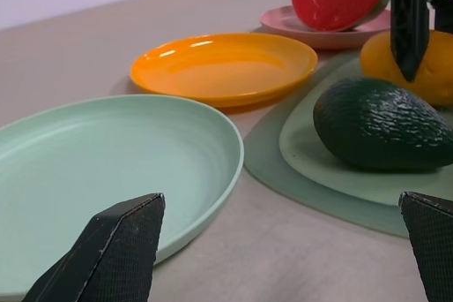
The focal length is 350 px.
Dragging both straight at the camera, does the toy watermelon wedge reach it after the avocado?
Yes
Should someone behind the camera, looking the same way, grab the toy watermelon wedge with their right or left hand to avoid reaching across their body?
Right
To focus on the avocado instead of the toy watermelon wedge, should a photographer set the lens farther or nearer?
Nearer
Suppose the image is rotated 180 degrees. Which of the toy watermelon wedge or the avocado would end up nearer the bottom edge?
The toy watermelon wedge
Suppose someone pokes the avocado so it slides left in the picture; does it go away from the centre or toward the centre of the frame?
Toward the centre
